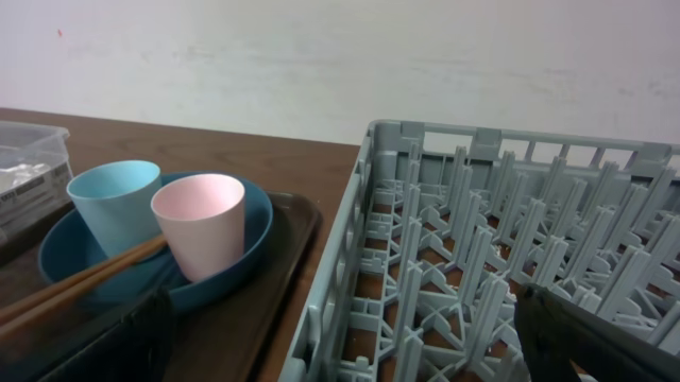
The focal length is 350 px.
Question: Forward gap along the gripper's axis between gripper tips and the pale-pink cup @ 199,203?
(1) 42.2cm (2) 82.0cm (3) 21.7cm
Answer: 3

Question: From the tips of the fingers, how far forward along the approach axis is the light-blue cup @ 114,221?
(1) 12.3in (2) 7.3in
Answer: 2

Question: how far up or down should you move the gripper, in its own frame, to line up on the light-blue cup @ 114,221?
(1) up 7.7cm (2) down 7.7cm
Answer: 2

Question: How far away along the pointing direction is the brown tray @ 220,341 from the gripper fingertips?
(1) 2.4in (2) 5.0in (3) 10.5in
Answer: 2

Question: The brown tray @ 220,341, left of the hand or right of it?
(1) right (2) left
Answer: 2

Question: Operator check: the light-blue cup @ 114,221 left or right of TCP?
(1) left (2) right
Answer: 1

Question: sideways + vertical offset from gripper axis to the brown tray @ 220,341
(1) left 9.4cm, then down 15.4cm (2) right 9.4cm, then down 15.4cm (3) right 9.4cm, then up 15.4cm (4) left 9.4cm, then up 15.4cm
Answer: 1

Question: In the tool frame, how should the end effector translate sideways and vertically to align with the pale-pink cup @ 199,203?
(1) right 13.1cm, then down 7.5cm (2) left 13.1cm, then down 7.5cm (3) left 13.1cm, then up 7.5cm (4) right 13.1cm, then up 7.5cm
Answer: 2

